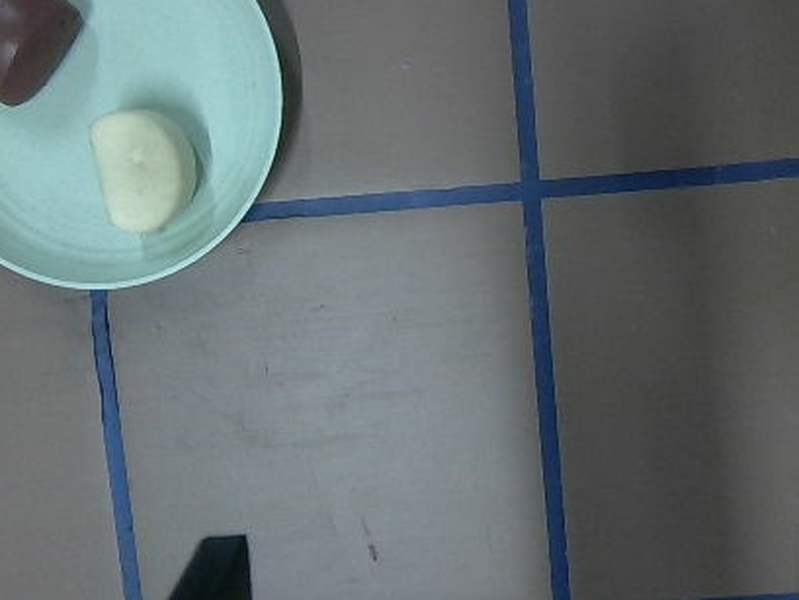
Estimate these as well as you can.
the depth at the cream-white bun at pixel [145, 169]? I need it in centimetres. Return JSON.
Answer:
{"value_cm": 45.0}
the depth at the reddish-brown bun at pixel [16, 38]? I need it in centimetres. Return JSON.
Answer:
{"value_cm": 44.7}
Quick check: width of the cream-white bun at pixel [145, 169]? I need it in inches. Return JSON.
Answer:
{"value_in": 1.9}
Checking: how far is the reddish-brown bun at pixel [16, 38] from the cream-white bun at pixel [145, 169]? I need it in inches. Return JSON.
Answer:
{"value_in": 3.5}
